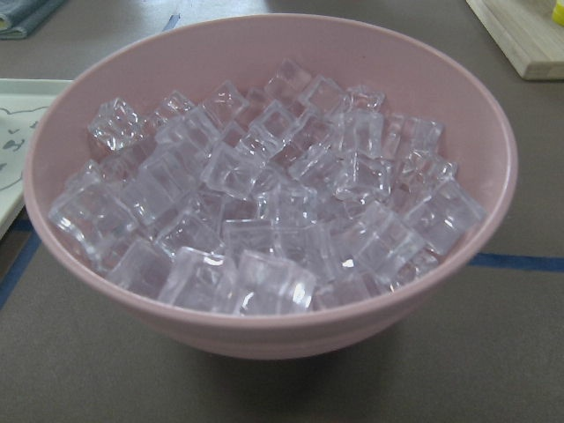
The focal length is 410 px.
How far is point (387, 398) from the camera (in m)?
0.190
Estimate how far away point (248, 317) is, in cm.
11.4
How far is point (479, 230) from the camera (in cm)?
13.6
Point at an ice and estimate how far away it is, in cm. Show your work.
Position in the image: (200, 282)
Opposite edges: (170, 273), (234, 289)
Size in the image = √((234 - 170)² + (289 - 273)²) = 66 px
True size ≈ 2.3 cm
Distance from the camera = focal length × true size / size in the image = 410 × 2.3 / 66 = 14.3 cm
